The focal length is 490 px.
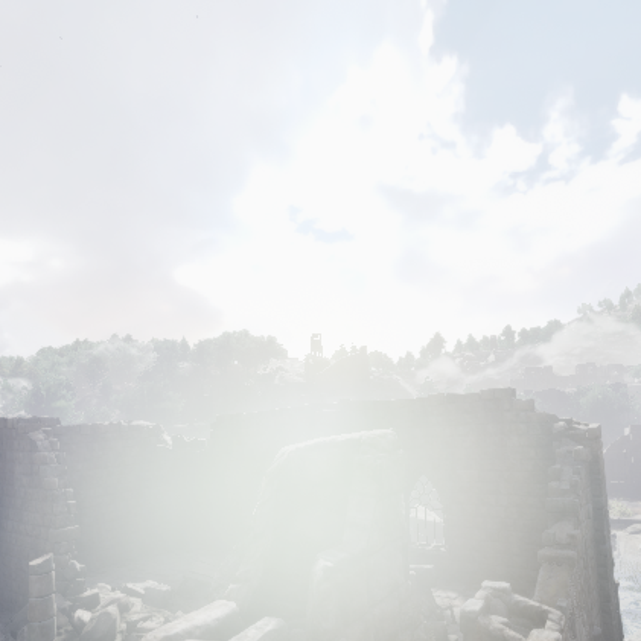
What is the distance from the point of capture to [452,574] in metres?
17.0

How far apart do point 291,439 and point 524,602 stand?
15.1 m

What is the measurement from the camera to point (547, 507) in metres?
12.9

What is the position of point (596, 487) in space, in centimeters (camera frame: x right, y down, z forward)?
(877, 548, 1482)

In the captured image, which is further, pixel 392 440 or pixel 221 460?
pixel 221 460

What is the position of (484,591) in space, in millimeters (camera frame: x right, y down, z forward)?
(2976, 4974, 8189)

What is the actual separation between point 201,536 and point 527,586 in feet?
53.5

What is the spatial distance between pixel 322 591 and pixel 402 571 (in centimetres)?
115

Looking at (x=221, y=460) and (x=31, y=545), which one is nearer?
(x=31, y=545)

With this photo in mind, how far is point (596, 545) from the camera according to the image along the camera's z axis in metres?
14.5

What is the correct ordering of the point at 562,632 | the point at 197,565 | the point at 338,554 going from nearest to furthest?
1. the point at 338,554
2. the point at 562,632
3. the point at 197,565

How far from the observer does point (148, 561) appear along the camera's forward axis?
21.9 m

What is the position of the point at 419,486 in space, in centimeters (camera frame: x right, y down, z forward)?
(1022, 1763, 4822)

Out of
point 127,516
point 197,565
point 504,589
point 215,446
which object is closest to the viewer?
point 504,589

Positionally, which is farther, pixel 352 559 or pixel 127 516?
pixel 127 516

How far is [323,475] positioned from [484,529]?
1515 cm

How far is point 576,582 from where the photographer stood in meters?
11.4

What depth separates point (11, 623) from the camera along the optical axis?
50.2ft

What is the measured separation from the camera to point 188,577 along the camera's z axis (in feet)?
56.3

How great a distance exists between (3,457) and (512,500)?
18839mm

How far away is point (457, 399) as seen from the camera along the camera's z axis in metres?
18.1

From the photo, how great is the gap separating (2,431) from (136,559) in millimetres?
8854

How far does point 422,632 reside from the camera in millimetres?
4429
